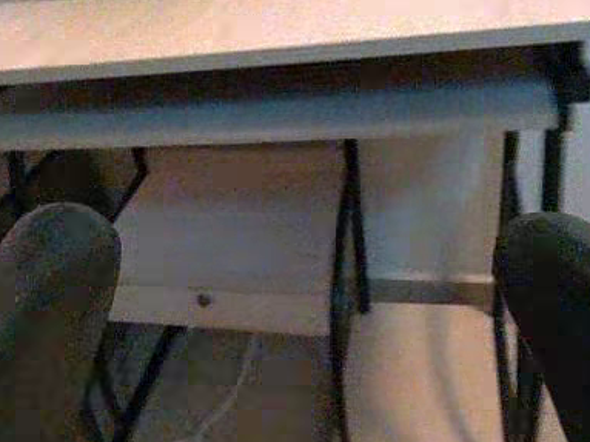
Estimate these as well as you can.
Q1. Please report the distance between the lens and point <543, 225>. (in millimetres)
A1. 95 mm from the camera.

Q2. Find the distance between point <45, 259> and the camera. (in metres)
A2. I'd estimate 0.08 m.

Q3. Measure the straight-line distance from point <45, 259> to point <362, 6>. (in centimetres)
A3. I'd say 44 cm.

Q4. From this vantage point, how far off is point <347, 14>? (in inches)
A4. It's about 18 in away.

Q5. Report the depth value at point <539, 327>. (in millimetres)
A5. Somewhere near 92 mm.

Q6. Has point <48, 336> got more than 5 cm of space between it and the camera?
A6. Yes.

